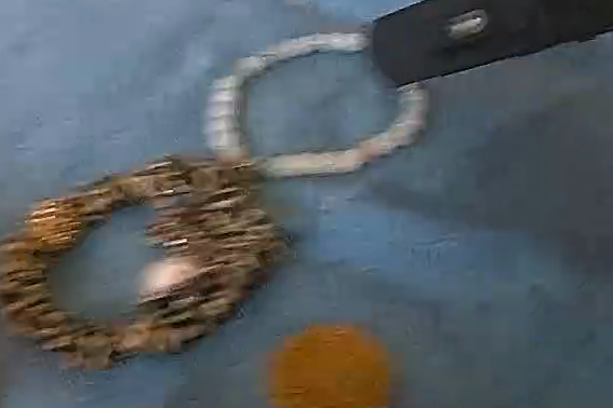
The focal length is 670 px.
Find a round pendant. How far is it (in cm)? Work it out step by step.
Pixel: (330, 376)
Edge pixels: (269, 397), (389, 363)
Apparent size = √((389 − 269)² + (397 − 363)²) = 125 px
Physical size ≈ 2.4 cm
Distance = focal length × physical size ÷ apparent size = 670 × 2.4 ÷ 125 = 12.9 cm
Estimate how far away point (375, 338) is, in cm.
13.9
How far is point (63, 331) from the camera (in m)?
0.137
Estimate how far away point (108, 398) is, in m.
0.135
